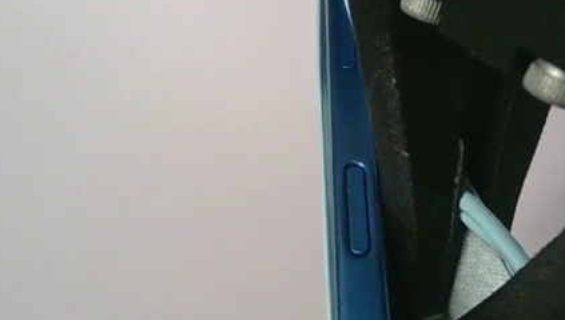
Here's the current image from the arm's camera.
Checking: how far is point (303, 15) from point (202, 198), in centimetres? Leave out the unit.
16.2

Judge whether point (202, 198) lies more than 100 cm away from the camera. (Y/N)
N

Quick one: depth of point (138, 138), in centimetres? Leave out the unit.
47.3

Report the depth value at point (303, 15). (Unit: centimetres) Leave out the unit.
41.7

